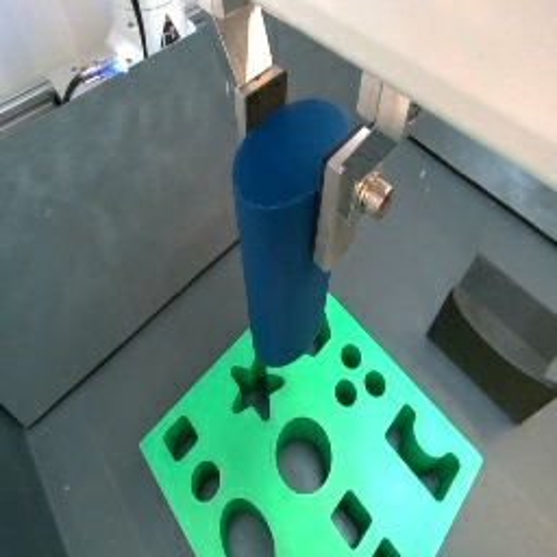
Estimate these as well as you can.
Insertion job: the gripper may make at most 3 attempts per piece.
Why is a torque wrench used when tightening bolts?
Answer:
It lets you tighten a bolt to a set torque so it is neither too loose nor too tight.
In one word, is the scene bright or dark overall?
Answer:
Bright
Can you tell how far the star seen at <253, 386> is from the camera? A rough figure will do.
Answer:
~38 cm.
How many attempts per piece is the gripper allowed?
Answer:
At most 3 attempts
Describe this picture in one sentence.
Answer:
A metal gripper holds a blue cylinder-like piece above a green board with variously shaped holes, while a dark block with a curved side sits nearby.
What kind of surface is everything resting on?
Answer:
A flat dark grey surface
